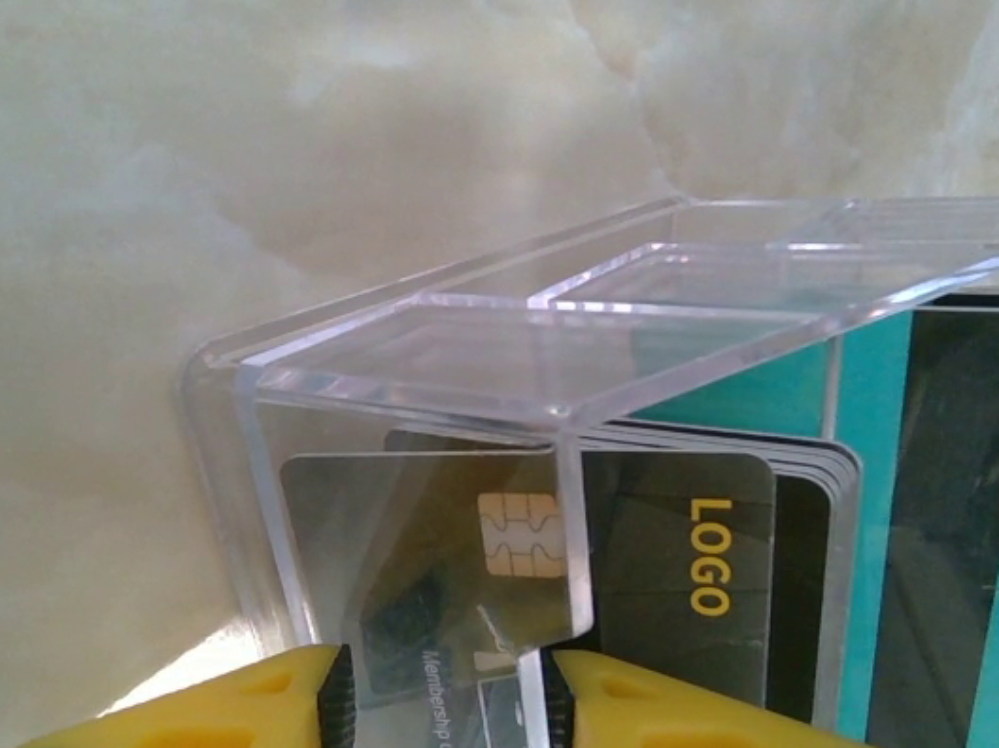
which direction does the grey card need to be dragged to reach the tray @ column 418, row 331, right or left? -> Left.
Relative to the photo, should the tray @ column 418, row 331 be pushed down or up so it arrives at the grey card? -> Down.
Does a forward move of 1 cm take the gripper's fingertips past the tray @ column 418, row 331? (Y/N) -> N.
